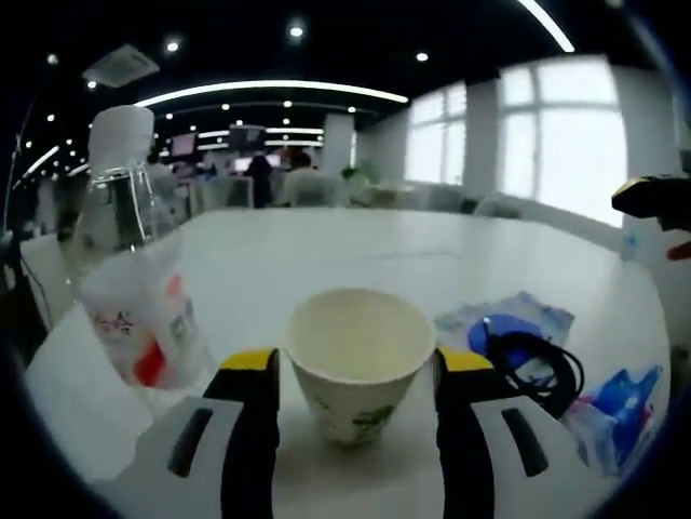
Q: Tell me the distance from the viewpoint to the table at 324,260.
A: 0.4 m
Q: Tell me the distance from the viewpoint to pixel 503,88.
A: 1.9 m
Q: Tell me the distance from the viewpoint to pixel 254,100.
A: 3.8 m
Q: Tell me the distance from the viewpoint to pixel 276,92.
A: 3.8 m
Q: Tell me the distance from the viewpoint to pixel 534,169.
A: 1.8 m
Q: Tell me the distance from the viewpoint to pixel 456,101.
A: 2.8 m
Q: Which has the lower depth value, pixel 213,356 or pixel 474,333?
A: pixel 213,356
